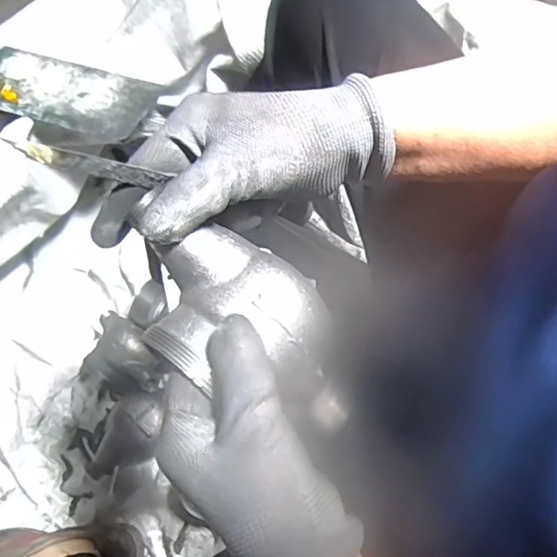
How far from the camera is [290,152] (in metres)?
0.268

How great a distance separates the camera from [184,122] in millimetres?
283

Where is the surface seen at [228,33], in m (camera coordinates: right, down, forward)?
(-0.054, -0.269, 0.626)

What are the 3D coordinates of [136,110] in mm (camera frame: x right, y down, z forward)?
(-169, -199, 674)

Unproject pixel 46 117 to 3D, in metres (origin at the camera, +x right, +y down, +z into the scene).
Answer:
(-0.266, -0.183, 0.650)

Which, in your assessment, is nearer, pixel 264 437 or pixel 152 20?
pixel 264 437

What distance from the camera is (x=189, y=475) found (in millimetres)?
236

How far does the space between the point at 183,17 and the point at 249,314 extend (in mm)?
497

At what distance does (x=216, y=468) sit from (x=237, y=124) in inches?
6.22

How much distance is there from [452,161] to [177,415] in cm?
19.9

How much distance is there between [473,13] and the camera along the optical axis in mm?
624

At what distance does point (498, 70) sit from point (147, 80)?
41.4cm

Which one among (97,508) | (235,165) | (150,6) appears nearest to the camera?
(235,165)

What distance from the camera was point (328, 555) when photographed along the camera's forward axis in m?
0.222

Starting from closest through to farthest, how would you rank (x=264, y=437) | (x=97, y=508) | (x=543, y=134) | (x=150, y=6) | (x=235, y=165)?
(x=264, y=437)
(x=235, y=165)
(x=543, y=134)
(x=150, y=6)
(x=97, y=508)

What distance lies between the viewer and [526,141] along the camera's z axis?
0.987 feet

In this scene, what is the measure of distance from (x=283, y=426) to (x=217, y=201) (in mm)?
109

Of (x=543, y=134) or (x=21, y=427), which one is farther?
(x=21, y=427)

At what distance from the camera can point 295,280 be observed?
0.924 ft

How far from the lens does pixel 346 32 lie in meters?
0.438

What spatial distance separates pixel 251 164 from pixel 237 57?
1.387ft

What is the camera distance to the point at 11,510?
74.5 cm

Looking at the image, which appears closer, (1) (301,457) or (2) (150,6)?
(1) (301,457)
